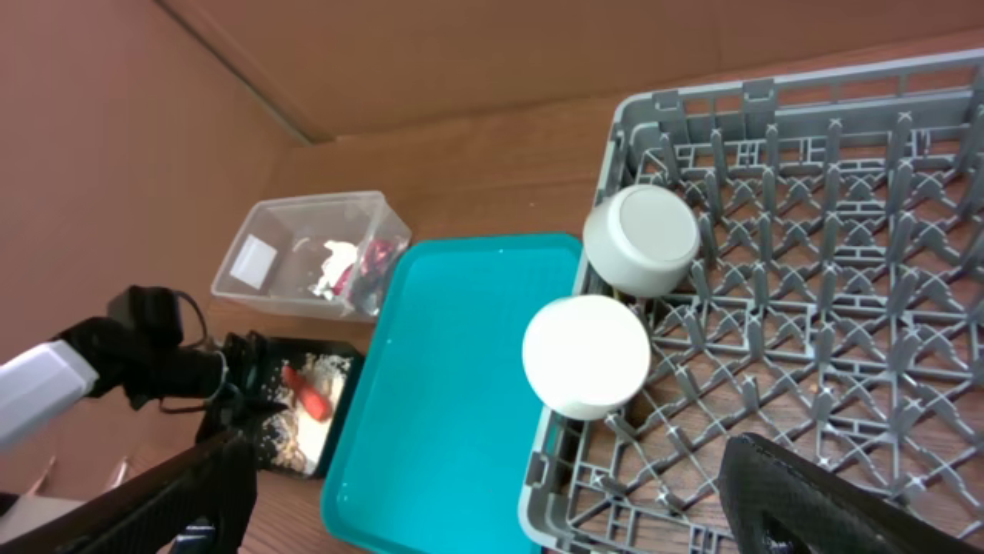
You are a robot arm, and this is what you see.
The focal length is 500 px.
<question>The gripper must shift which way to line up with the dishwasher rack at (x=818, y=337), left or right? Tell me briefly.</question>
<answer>The dishwasher rack at (x=818, y=337) lies to the gripper's right.</answer>
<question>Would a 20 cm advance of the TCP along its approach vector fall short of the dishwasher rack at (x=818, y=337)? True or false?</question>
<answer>true</answer>
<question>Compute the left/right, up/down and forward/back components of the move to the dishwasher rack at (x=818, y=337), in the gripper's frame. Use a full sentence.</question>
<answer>It's 27.5 cm to the right, 14.8 cm down and 28.5 cm forward in the gripper's frame.</answer>
